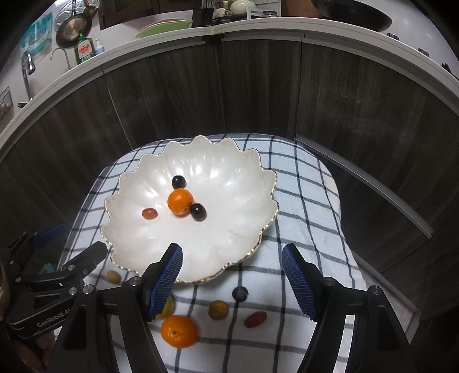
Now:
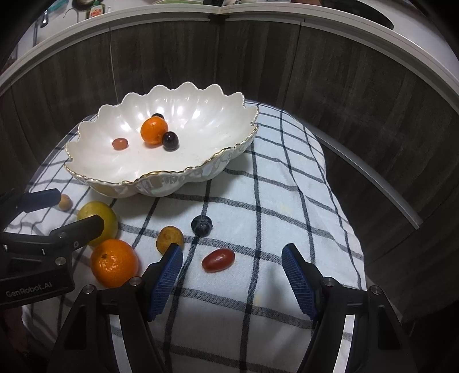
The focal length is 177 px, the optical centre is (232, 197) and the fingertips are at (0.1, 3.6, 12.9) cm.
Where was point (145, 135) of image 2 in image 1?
[172, 208]
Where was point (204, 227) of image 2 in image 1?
[242, 297]
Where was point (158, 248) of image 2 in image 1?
[210, 317]
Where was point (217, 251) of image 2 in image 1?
[254, 313]
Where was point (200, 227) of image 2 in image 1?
[240, 297]
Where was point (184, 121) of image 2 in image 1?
[204, 182]
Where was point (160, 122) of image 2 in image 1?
[185, 194]
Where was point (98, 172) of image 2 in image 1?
[137, 250]
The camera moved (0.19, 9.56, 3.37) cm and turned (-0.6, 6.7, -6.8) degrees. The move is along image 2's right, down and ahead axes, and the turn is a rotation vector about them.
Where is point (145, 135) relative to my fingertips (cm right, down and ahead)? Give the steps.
In image 1: (172, 208)
Lens distortion: too large to triangulate
Depth ≈ 23.1 cm
Right of the camera ≈ -13.0 cm
Down from the camera ≈ -9.2 cm
From the fingertips = (right, down, depth) − fingertips = (-13.0, -9.2, 23.1) − (0.1, 3.6, 12.9) = (-13.1, -12.8, 10.2) cm
Would the fingertips close on that exact spot? no
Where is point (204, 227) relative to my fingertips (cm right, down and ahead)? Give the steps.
In image 1: (242, 297)
Lens distortion: too large to triangulate
Depth ≈ 16.7 cm
Right of the camera = (x − centre x) × depth ÷ focal length = (204 − 232) × 16.7 ÷ 177 = -2.6 cm
Down from the camera = (y − centre y) × depth ÷ focal length = (227 − 197) × 16.7 ÷ 177 = 2.8 cm
From the fingertips = (right, down, depth) − fingertips = (-2.6, 2.8, 16.7) − (0.1, 3.6, 12.9) = (-2.7, -0.8, 3.8) cm
Would the fingertips close on that exact spot? no
